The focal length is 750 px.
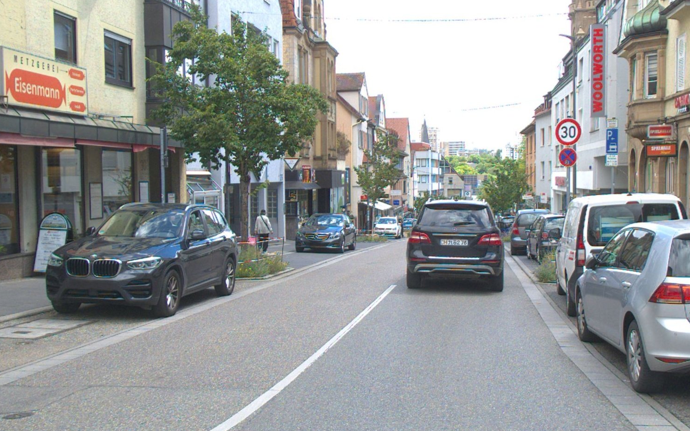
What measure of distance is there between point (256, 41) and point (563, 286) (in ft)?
35.7

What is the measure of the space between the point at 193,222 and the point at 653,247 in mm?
8673

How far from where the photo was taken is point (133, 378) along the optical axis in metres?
7.17

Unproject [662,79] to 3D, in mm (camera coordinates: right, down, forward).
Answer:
(10776, -4414, 25027)

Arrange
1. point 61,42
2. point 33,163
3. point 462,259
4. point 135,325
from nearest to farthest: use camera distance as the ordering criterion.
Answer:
point 135,325, point 462,259, point 33,163, point 61,42

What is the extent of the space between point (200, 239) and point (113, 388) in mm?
5965

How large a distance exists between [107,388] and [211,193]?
67.3 ft

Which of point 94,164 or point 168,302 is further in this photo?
point 94,164

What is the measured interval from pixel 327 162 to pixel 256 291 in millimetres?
29305

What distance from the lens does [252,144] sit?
1862cm

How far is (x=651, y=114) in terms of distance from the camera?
25.4 m

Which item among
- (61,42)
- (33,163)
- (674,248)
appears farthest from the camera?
(61,42)

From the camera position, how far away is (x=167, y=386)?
6.86 meters

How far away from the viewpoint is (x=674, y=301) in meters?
6.03

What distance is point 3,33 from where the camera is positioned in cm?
1547

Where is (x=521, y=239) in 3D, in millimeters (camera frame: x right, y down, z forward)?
(6285, 826, 26556)

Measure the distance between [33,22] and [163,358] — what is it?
11.1m

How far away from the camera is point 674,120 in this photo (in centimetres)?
2385

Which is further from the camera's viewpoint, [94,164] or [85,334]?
[94,164]

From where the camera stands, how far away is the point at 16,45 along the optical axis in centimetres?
1584

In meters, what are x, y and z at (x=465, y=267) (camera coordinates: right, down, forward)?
(2.21, 0.91, 13.68)

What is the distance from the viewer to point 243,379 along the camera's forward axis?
23.5 feet

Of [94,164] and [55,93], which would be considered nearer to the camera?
[55,93]
